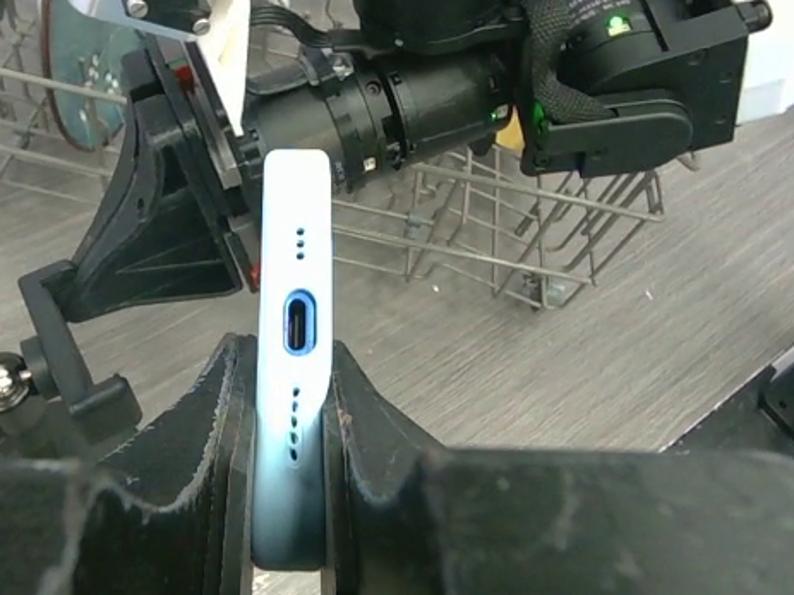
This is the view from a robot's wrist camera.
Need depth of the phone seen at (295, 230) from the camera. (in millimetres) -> roughly 114 millimetres
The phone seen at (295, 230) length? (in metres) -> roughly 0.069 metres
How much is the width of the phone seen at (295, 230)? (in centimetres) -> roughly 1.2 centimetres
